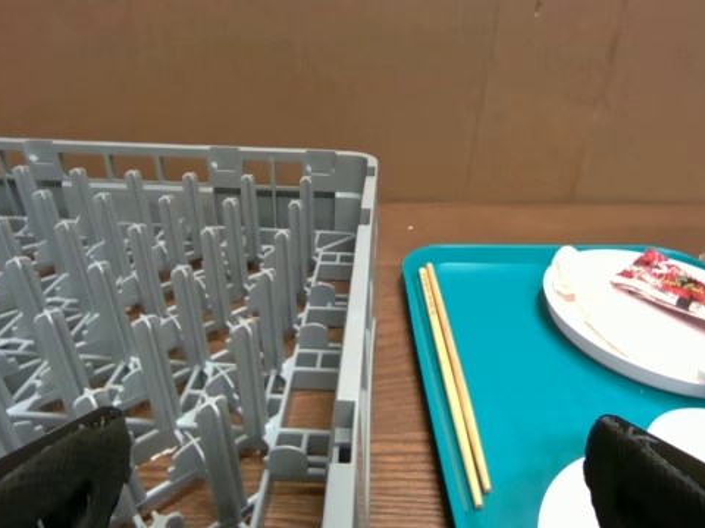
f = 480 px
Q1. For this image, is the camera closer to the spot at <129, 46> or not, when compared with the spot at <517, 305>? True or false?
A1. false

Q2. Estimate the camera's range to the spot at <131, 418>.
A2. 283 millimetres

Q3. Say the depth of the spot at <24, 182>.
A3. 478 millimetres

